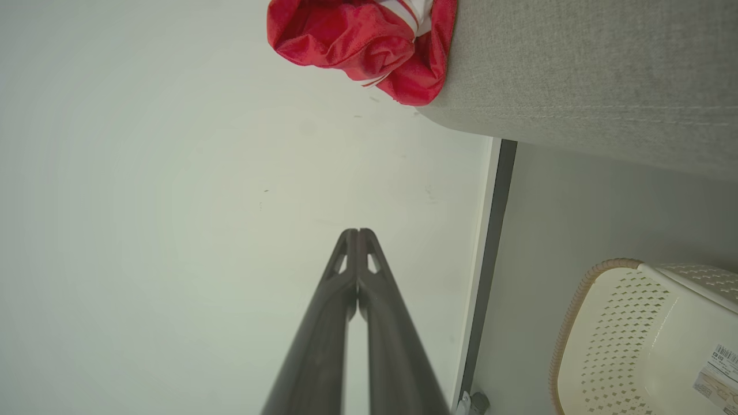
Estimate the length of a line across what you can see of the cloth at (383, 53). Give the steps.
Physical size ≈ 14.4 cm
Edge pixels: (278, 53), (448, 53)
Apparent size = 448 - 278 = 170 px
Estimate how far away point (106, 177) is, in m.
0.564
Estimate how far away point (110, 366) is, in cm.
77.5
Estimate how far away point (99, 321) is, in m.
0.705
